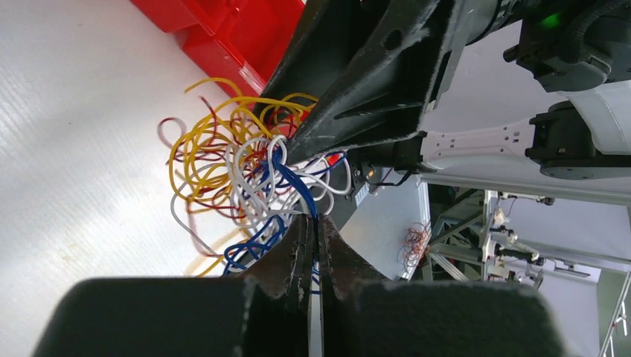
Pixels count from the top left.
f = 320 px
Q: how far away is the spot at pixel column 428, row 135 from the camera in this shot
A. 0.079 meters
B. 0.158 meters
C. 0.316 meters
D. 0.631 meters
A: D.
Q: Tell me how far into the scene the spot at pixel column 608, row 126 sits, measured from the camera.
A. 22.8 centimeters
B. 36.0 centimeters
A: B.
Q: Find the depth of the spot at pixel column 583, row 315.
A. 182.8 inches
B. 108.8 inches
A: B.
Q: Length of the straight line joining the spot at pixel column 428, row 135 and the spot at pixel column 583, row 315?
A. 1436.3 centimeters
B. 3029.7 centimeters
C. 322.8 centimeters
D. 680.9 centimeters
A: C.
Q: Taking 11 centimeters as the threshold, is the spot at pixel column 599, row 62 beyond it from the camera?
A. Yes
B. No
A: A.
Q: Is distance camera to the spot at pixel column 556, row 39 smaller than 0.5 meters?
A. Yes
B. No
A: A.
